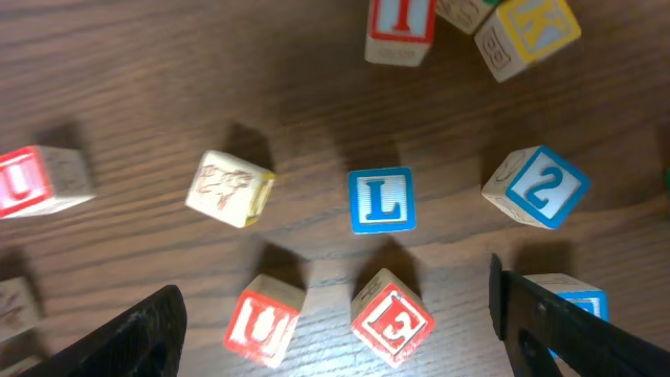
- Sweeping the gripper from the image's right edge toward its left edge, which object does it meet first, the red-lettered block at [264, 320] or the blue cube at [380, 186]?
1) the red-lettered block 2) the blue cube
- 2
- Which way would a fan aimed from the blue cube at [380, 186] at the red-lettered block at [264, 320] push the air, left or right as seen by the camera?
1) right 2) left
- 2
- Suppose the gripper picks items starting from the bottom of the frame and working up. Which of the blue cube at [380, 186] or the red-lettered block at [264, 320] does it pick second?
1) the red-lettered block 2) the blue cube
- 2
